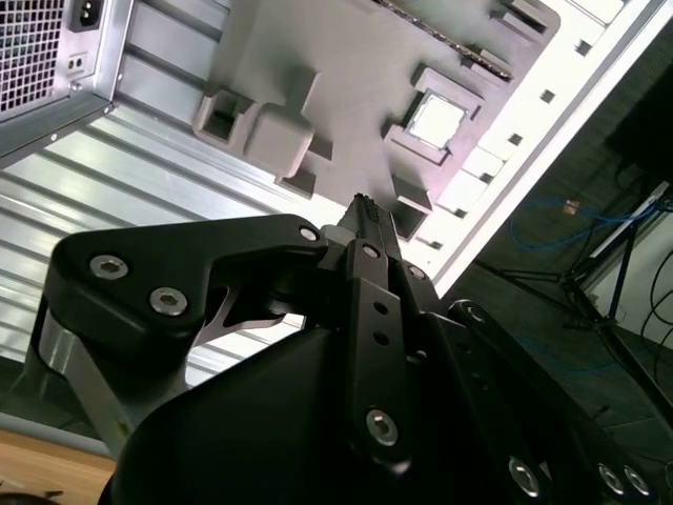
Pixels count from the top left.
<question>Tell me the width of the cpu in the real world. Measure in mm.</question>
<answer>37 millimetres</answer>
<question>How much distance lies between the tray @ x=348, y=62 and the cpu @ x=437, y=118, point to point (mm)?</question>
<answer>81 millimetres</answer>
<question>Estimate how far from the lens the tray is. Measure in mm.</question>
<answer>317 millimetres</answer>
